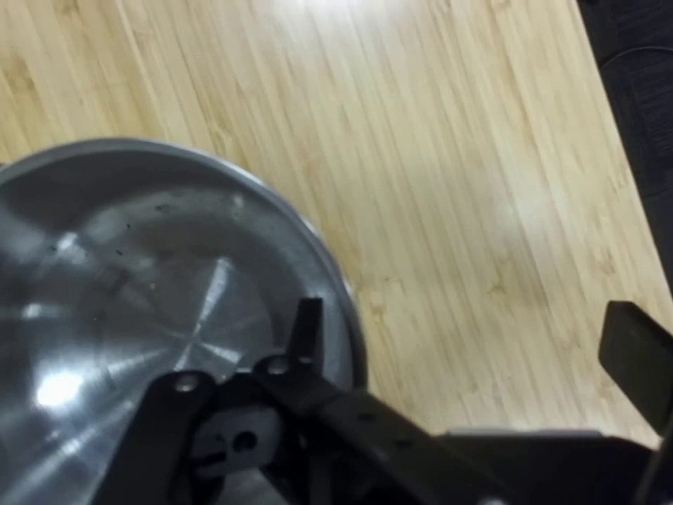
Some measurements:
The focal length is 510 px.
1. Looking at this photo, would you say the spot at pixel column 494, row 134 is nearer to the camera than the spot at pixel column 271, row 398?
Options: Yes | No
No
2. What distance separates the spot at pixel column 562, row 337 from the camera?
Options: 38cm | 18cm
18cm
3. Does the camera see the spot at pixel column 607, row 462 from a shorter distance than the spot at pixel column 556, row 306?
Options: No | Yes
Yes
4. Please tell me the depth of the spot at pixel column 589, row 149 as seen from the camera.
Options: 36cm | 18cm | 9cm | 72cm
18cm
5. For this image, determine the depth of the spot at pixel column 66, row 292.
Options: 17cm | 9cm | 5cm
17cm
